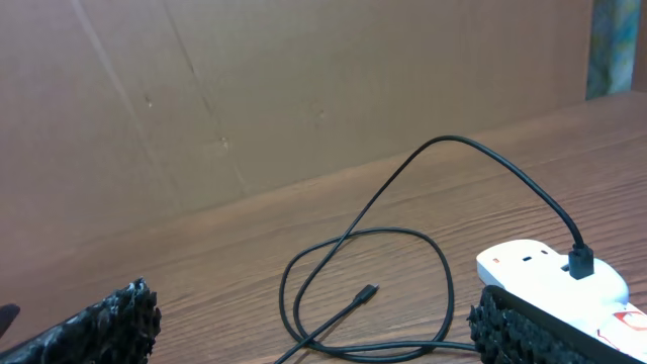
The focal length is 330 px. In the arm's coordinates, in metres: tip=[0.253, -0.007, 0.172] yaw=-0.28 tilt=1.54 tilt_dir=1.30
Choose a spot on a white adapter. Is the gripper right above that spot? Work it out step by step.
White adapter: at (520, 266)
Where the gripper would land: below the image
Offset right in the image ≈ 0.133 m
Offset up in the image ≈ 0.153 m
Image right, in the arm's axes = (cos(yaw), sin(yaw)) = (cos(-0.28), sin(-0.28)) = (0.961, -0.276)
Image up, in the arm's axes = (-sin(yaw), cos(yaw)) = (0.276, 0.961)
Move = offset right × image right + offset up × image up = 0.133 × (0.961, -0.276) + 0.153 × (0.276, 0.961) = (0.170, 0.110) m
New position = tip + move = (0.253, -0.007) + (0.170, 0.110) = (0.423, 0.103) m
Distance to move = √(0.170² + 0.110²) = 0.202 m
Lined up (within 0.02 m)? 0.202 ≥ 0.02, so no
